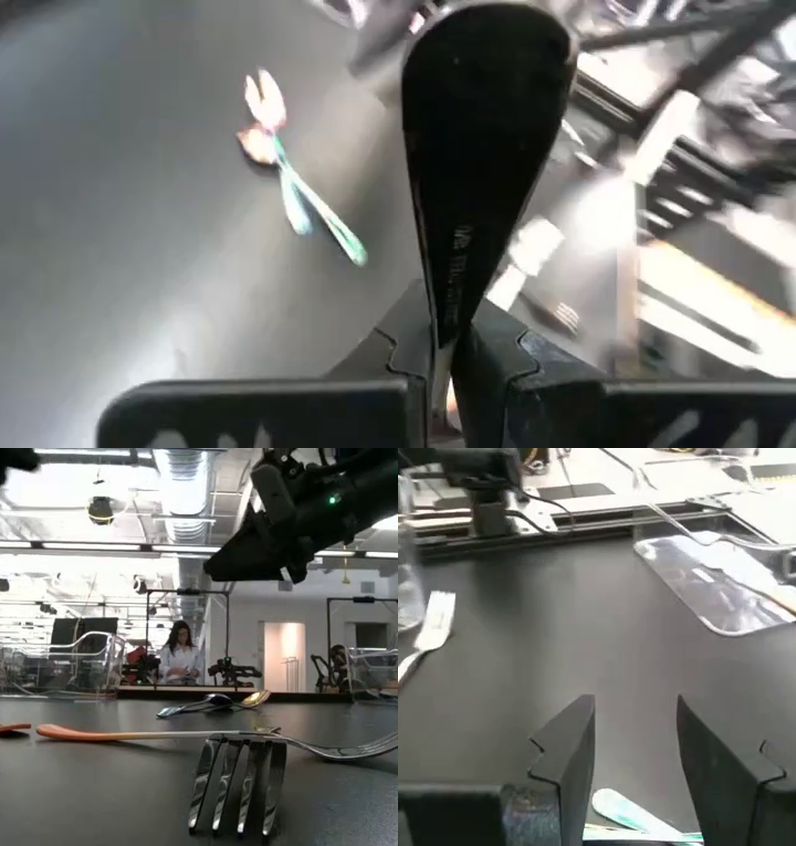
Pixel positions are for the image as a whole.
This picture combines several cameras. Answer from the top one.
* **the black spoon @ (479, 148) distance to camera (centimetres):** 5.1
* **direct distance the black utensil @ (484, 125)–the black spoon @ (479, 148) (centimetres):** 0.3
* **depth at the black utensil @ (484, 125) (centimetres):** 5.0
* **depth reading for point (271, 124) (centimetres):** 40.2
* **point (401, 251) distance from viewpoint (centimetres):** 39.3
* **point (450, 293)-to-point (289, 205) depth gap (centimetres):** 30.6
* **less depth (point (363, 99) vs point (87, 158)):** point (87, 158)
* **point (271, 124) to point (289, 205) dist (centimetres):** 9.1
